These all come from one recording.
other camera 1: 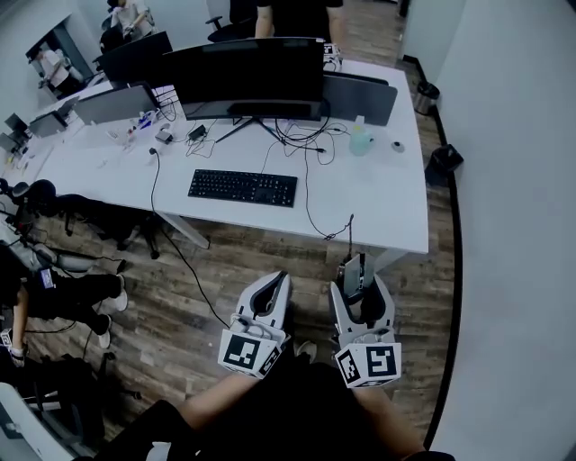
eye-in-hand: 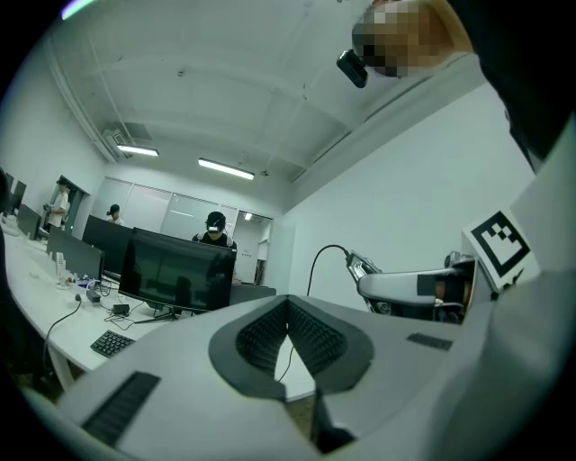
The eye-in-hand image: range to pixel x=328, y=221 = 1.85m
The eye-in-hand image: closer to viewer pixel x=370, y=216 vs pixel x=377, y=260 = Pixel x=377, y=260
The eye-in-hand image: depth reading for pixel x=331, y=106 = 1.55m
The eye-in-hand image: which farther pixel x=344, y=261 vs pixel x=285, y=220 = Pixel x=285, y=220
